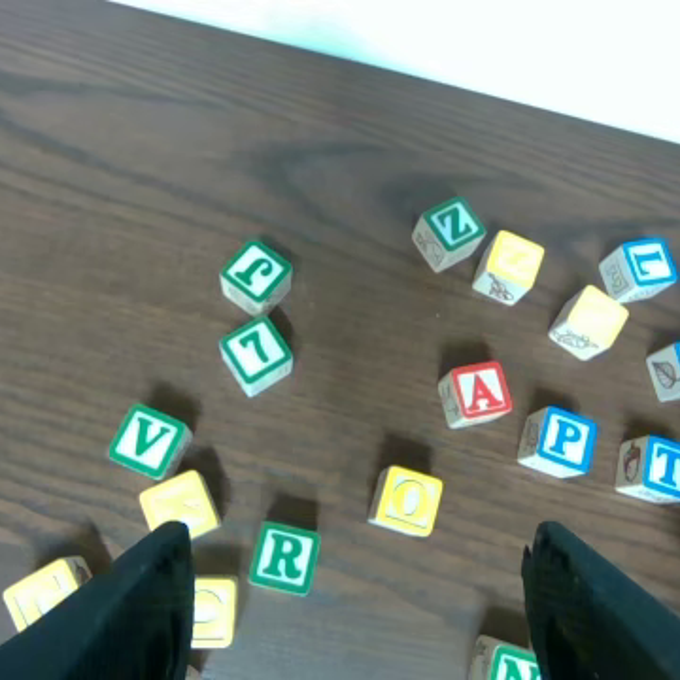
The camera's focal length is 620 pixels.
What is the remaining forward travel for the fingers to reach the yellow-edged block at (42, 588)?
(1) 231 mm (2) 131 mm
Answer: 2
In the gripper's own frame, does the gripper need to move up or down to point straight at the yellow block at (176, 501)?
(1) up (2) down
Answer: 2
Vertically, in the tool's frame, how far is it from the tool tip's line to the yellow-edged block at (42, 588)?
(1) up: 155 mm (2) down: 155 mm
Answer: 2
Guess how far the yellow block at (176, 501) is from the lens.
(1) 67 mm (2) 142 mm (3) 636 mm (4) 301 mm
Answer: 4
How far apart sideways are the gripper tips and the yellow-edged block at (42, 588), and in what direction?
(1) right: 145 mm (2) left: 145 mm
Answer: 2
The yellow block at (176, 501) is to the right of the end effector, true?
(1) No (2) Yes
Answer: 1
